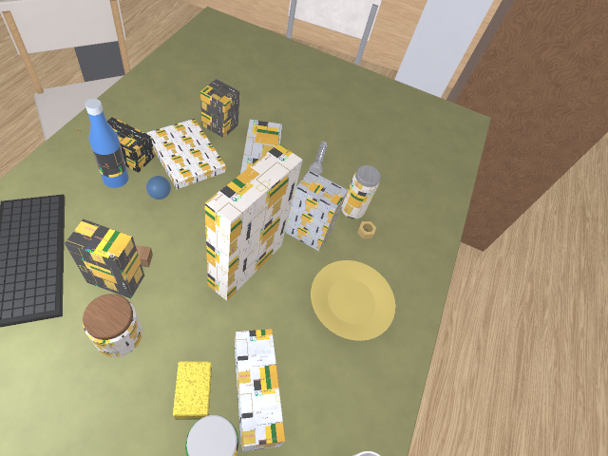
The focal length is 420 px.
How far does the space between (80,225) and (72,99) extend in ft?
4.32

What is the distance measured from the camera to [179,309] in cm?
85.3

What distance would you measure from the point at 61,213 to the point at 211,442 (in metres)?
0.61

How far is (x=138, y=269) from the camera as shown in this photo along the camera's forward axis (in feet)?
2.73

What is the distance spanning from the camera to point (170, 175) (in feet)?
3.33

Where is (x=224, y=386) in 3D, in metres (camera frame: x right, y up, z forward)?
(-0.151, -0.300, 0.787)

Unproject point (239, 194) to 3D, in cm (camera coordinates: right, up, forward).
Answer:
(-10.4, 5.4, 67.2)

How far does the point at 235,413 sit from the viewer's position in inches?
30.07

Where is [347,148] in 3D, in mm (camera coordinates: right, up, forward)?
(122, 226, 1202)

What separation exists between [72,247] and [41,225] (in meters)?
0.23

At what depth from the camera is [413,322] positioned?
36.71 inches

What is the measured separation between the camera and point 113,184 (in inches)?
38.62

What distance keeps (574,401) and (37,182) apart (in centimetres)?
223.0

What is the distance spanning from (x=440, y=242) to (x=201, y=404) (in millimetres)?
681

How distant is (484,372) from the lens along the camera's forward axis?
1.91 m

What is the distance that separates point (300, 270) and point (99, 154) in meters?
0.52

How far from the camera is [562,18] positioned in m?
1.37

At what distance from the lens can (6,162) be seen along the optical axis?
6.808ft
